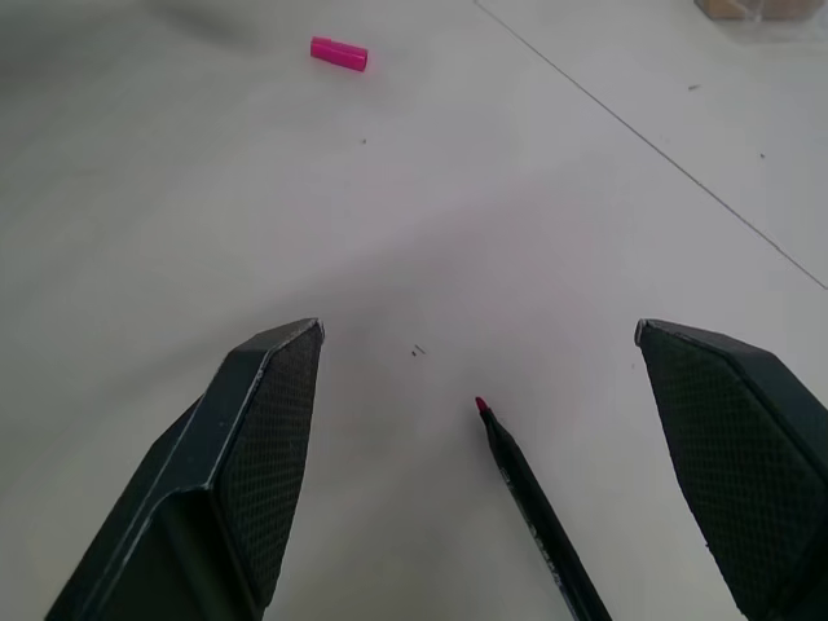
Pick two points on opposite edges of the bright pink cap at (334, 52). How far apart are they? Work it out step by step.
Physical size: about 3.4 cm
Edges: (310, 46), (366, 61)
Apparent size = sqrt((366 - 310)^2 + (61 - 46)^2) = 58 px
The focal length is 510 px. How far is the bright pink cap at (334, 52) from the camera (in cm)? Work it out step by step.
Distance = focal length * physical size / apparent size = 510 * 3.4 / 58 = 29.9 cm
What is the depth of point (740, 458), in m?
0.069
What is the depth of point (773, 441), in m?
0.063
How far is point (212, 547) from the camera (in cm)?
6.0
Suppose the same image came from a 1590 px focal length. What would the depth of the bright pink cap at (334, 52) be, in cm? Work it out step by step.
Distance = focal length * physical size / apparent size = 1590 * 3.4 / 58 = 93.2 cm
